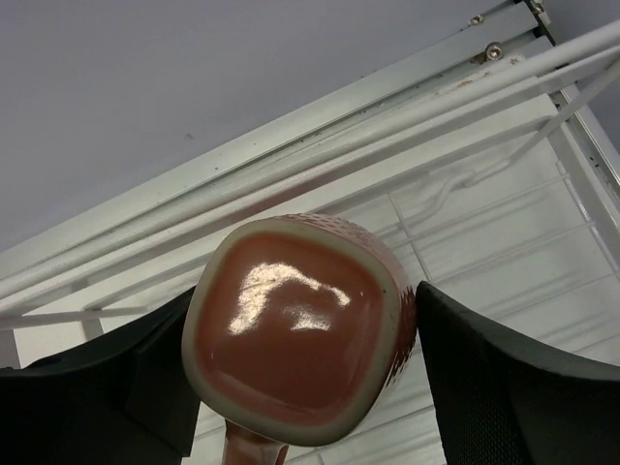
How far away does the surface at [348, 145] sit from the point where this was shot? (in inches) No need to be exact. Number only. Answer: 4
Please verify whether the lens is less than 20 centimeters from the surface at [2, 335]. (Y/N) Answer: Y
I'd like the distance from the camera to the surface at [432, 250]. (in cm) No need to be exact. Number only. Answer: 23
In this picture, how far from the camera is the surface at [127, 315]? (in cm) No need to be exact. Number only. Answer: 25
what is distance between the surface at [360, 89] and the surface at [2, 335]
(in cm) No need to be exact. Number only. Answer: 24
